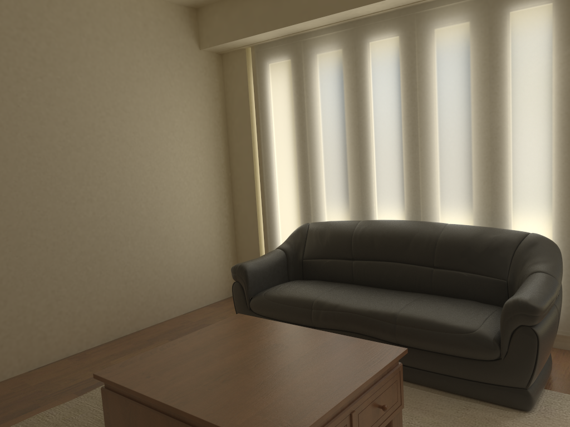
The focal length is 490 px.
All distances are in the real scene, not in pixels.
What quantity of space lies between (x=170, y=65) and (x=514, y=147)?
3102 mm

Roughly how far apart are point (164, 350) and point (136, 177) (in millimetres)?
2145

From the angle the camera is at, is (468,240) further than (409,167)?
No

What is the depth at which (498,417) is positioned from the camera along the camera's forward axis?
2696 millimetres

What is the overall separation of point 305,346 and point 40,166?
8.24 ft

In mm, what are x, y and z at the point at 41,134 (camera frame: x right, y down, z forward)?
(-1853, -599, 3755)

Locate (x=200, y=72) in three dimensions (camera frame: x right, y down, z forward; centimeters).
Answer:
(-85, -142, 498)

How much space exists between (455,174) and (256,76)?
2224mm

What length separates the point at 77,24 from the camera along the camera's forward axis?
396 cm

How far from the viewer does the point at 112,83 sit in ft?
13.8

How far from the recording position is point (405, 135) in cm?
403

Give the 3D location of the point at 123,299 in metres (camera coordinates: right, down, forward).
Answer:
(-1.42, 0.76, 4.35)

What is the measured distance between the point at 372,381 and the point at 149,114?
3.27 m

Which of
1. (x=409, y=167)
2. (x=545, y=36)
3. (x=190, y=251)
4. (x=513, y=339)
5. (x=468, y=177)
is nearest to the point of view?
(x=513, y=339)

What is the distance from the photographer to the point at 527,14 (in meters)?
3.37

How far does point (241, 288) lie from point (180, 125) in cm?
180

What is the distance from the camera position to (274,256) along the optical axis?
13.9 ft

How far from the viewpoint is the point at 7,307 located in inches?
142

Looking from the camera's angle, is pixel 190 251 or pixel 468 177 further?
pixel 190 251

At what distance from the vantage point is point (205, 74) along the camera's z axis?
5.04 m

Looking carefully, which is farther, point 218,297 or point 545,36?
point 218,297

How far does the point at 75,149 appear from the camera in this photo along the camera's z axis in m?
3.98

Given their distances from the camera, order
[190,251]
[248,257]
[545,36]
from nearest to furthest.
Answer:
[545,36] < [190,251] < [248,257]
